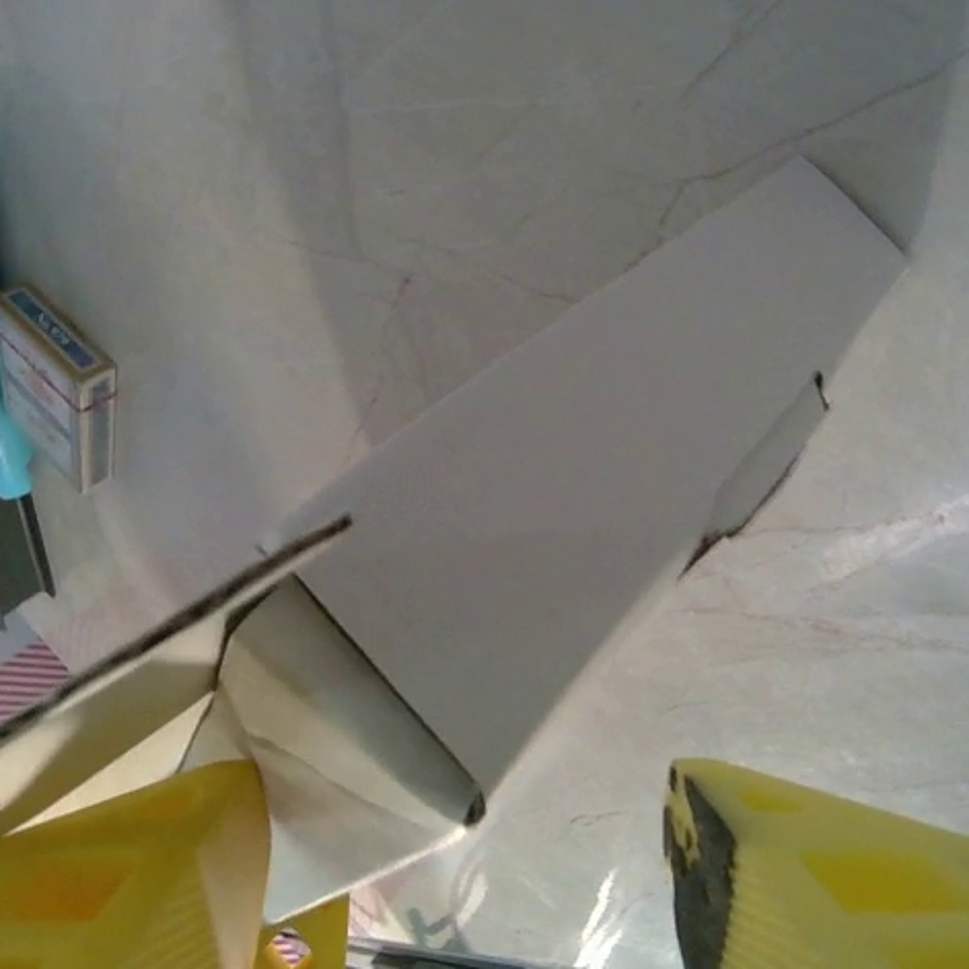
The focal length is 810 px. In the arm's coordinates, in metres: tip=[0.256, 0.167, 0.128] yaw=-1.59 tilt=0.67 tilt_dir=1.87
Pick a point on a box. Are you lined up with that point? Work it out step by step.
Box: at (58, 381)
Spot straight below the gripper: (804, 385)
Gap right in the picture ≈ -0.287 m
Gap up in the picture ≈ -0.083 m
Picture right, in the arm's axes = (cos(yaw), sin(yaw)) = (cos(-1.59), sin(-1.59)) = (-0.019, -1.000)
Picture up, in the arm's axes = (-sin(yaw), cos(yaw)) = (1.000, -0.019)
Move = gap right × picture right + gap up × picture up = -0.287 × (-0.019, -1.000) + (-0.083) × (1.000, -0.019) = (-0.078, 0.289) m
New position = tip + move = (0.256, 0.167) + (-0.078, 0.289) = (0.178, 0.456) m
Length of the move = √((-0.078)² + 0.289²) = 0.299 m
Lined up (within 0.02 m)? 0.299 ≥ 0.02, so no
